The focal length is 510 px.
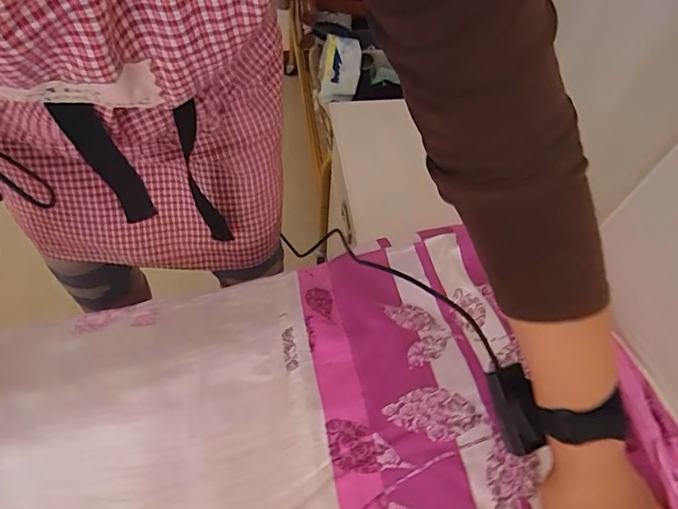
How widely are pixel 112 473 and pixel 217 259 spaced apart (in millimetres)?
332

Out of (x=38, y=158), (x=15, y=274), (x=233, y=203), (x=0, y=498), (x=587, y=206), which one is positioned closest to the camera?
(x=587, y=206)

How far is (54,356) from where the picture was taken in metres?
0.54

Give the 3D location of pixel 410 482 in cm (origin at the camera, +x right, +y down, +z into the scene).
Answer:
(6.2, 20.0, 44.6)

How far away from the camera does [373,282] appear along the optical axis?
1.950 feet

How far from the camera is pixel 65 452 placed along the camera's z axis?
456 millimetres

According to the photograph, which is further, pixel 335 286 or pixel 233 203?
pixel 233 203

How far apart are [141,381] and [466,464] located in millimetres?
321

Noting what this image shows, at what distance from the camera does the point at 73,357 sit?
0.54m

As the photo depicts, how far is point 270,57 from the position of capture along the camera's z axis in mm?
577

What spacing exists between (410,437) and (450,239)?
249 mm

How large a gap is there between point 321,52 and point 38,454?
2.818 ft

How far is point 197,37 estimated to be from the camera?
30.2 centimetres

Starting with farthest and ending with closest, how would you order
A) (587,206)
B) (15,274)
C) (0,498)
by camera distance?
1. (15,274)
2. (0,498)
3. (587,206)

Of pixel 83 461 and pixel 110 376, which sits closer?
pixel 83 461

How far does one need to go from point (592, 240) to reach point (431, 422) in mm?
226

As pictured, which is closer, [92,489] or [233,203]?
[92,489]

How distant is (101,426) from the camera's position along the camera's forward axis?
47.4 centimetres

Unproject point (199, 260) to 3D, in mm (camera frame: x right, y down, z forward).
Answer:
(-196, 8, 717)

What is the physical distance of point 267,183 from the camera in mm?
656

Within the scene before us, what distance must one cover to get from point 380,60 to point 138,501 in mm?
967

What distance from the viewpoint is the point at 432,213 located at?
70.4cm

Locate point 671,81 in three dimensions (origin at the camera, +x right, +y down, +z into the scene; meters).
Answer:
(0.380, -0.198, 0.583)
